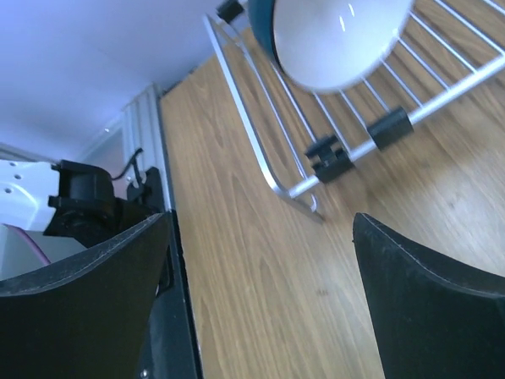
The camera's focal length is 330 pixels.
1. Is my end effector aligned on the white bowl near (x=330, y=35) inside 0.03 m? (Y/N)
N
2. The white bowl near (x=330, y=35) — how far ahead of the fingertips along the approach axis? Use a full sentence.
In the gripper's forward direction, the gap from the tips to the white bowl near (x=330, y=35) measures 14.5 cm.
